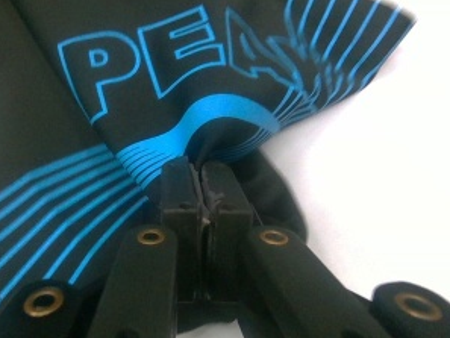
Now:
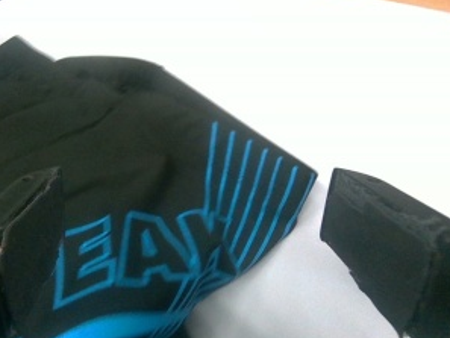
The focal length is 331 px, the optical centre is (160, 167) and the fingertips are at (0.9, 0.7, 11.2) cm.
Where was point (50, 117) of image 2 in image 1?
out of view
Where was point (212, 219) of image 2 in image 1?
[304, 50]
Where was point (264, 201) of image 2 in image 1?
[347, 49]
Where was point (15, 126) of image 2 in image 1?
out of view
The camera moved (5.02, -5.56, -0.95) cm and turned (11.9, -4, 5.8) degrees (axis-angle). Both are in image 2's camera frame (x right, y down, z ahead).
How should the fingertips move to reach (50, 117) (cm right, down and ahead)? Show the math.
Same point in image 1: out of view, so can't triangulate
Depth ≈ 25.3 cm
Right of the camera = (x - centre x) · depth / focal length = (50 - 160) · 25.3 / 331 = -8.4 cm
Down from the camera = (y - centre y) · depth / focal length = (117 - 167) · 25.3 / 331 = -3.8 cm
Offset = (right, down, depth) - fingertips = (-8.4, -3.8, 25.3) - (0.9, 0.7, 11.2) = (-9.3, -4.5, 14.1) cm
Is that point where the fingertips would close? no
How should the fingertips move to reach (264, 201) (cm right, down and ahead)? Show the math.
Same point in image 1: (347, 49)
Lens distortion: small
Without the rotation = (347, 49) rotated by (-11.9, 4, -5.8) degrees = (357, 100)
Disparity in y = 100 - 201 = -101 px
Pixels from centre = 100 - 167 = -67 px
Depth = (focal length · move down - pixels from centre · move ahead) / disparity = (331 · (-5.56) - (-67) · (-0.95)) / (-101) = (-1840.36 - 63.65) / (-101) = -1904.01 / (-101) = 18.9 cm
Right of the camera = (x - centre x) · depth / focal length = (264 - 160) · 18.9 / 331 = 5.9 cm
Down from the camera = (y - centre y) · depth / focal length = (201 - 167) · 18.9 / 331 = 1.9 cm
Offset = (right, down, depth) - fingertips = (5.9, 1.9, 18.9) - (0.9, 0.7, 11.2) = (5.0, 1.2, 7.7) cm
Is that point where the fingertips would close? no
